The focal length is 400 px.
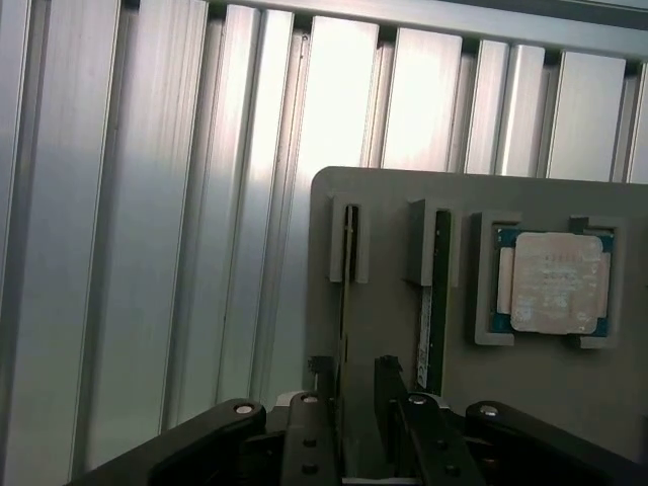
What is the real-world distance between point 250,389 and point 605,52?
0.235m

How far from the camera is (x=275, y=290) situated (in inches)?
7.38

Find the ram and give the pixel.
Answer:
(347, 305)

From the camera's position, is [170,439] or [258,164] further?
[258,164]

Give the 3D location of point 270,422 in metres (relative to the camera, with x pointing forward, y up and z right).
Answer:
(0.104, -0.046, -0.014)

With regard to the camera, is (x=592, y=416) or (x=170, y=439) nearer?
(x=170, y=439)

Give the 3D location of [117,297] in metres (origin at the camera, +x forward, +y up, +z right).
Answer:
(0.186, -0.023, -0.096)

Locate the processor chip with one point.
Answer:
[555,281]

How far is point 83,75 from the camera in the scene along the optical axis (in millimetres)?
184

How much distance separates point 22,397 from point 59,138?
12.3cm

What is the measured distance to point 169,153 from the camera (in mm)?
186

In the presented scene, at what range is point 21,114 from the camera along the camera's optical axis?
0.184 m

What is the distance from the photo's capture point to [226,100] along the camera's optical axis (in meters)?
0.186

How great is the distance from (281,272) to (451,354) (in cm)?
8.6

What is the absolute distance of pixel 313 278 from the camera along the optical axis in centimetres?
18.2

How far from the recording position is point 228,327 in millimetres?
187

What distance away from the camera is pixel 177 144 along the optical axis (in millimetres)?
186

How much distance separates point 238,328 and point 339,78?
12.7cm
